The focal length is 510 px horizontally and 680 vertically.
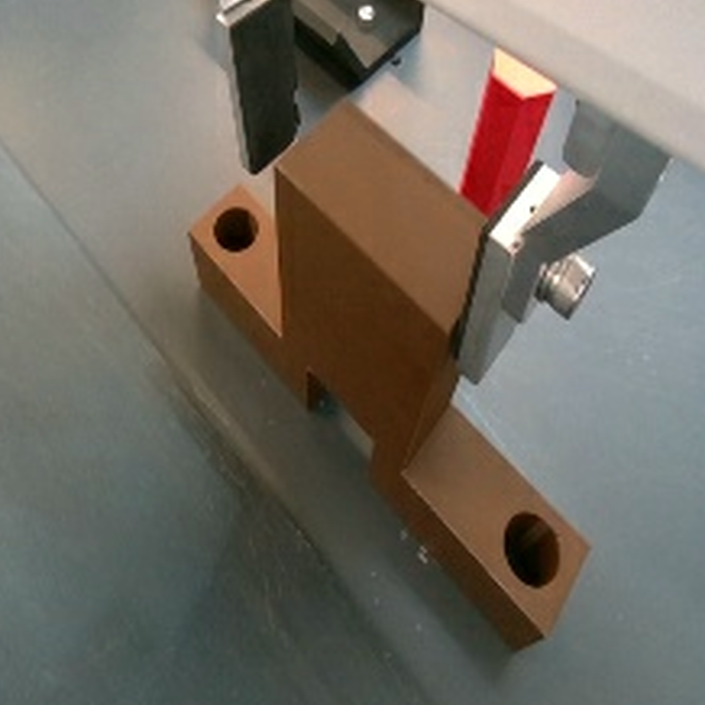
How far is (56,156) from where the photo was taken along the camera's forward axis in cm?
26.7

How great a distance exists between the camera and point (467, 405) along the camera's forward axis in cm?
22.7

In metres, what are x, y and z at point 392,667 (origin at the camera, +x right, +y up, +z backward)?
(0.014, -0.084, -0.180)

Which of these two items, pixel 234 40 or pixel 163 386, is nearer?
pixel 234 40

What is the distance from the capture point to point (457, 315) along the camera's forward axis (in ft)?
0.402

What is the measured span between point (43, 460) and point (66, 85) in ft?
0.710

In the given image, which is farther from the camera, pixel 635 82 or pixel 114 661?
pixel 114 661

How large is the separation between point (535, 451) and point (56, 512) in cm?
18.2

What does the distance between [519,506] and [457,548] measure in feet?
0.080

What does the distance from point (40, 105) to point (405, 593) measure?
28.0cm

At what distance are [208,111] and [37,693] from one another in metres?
0.242

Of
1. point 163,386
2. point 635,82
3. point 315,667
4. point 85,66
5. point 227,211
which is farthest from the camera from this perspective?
point 85,66

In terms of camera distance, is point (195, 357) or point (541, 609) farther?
point (195, 357)

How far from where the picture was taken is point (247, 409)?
0.219 meters

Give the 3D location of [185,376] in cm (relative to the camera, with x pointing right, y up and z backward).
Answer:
(-7.4, -0.8, -22.3)

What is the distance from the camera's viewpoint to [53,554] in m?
0.128

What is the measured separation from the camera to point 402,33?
314mm

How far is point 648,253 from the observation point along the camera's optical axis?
0.268 m

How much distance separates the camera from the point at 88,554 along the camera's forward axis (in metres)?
0.134

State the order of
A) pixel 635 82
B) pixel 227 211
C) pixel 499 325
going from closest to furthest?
pixel 635 82
pixel 499 325
pixel 227 211

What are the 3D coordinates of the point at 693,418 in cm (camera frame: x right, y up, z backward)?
(15.5, -2.3, -23.2)

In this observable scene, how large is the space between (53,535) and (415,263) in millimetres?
110

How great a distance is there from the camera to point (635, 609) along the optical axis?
0.652ft
